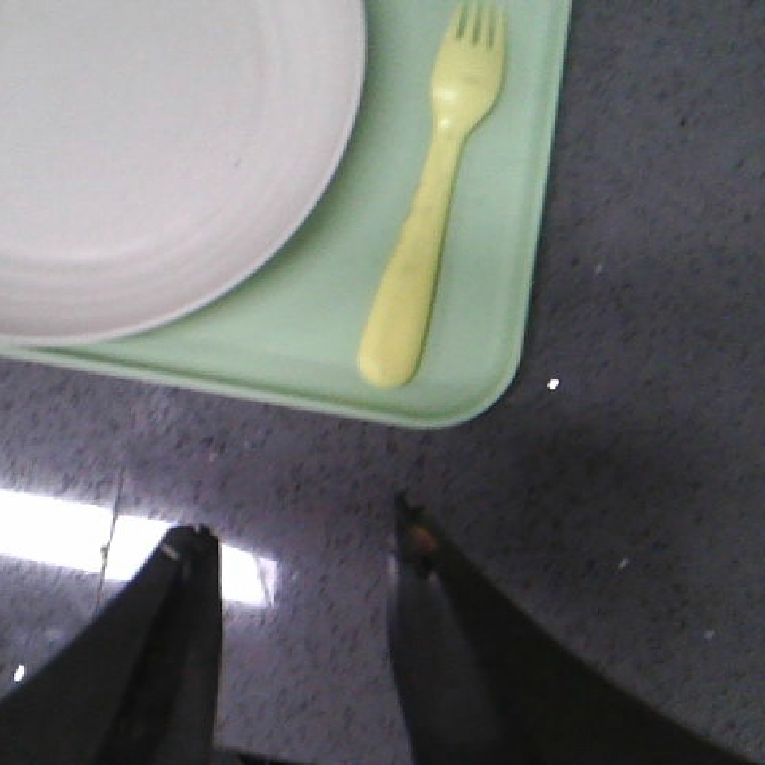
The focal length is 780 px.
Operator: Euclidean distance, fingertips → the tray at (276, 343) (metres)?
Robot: Around 0.18 m to the tray at (276, 343).
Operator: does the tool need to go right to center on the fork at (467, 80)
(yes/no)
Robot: yes
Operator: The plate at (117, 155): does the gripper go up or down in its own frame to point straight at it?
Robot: In the end effector's frame, the vertical direction toward the plate at (117, 155) is up.
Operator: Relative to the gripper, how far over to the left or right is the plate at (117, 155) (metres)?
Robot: Roughly 0.07 m to the left.
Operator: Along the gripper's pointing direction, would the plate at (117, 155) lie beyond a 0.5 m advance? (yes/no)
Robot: no
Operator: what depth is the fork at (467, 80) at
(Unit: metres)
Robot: Around 0.30 m.
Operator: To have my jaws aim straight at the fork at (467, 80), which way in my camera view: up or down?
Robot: Shift up, then it points at the fork at (467, 80).
